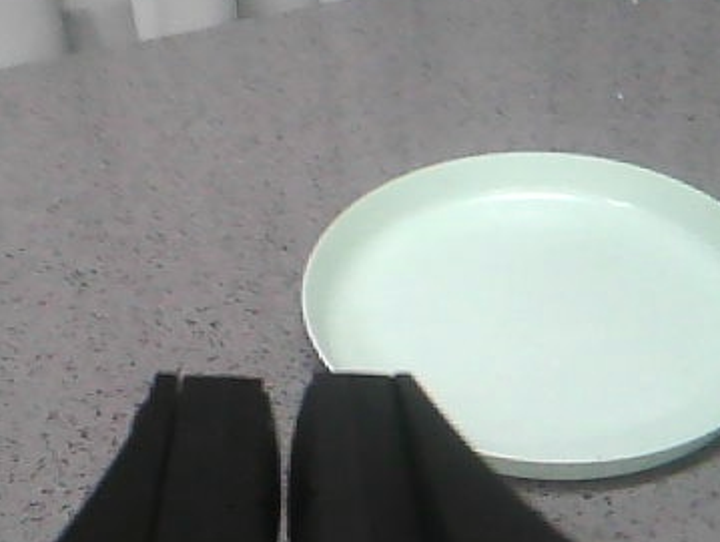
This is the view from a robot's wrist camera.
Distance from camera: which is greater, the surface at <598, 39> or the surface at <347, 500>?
surface at <598, 39>

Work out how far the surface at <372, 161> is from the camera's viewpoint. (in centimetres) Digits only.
52.0

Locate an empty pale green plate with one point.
<548, 308>

